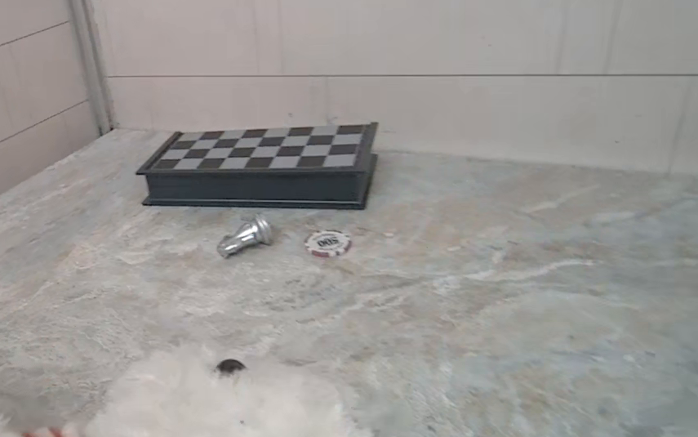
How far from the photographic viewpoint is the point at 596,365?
40.6 cm

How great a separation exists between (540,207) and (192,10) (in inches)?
19.40

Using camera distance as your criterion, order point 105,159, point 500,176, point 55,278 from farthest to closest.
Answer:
point 105,159
point 500,176
point 55,278

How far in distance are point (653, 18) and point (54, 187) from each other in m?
0.65

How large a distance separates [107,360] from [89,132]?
0.61 metres

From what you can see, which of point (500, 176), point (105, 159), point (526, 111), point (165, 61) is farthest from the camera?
point (165, 61)

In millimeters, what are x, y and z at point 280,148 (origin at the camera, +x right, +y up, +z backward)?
(-80, 72, -625)

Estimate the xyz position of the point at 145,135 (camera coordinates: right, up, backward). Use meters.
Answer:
(-0.312, 0.122, -0.812)

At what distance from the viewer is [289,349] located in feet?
1.33

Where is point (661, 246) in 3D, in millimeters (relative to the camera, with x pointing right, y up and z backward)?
(215, -22, -520)

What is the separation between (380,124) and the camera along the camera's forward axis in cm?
73.5

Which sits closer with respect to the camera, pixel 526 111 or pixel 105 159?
pixel 526 111

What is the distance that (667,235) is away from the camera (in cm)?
53.2

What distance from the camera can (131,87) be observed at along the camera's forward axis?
2.812 feet

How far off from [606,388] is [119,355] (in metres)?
0.31

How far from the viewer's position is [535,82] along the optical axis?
0.66 meters

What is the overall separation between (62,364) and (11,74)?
1.769 ft

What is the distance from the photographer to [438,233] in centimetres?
53.9

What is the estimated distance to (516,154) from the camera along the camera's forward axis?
0.70 m

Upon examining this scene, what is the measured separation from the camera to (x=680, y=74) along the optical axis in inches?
24.47

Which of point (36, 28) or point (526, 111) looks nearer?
point (526, 111)

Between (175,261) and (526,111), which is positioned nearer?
(175,261)

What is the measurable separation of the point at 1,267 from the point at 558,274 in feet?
1.65
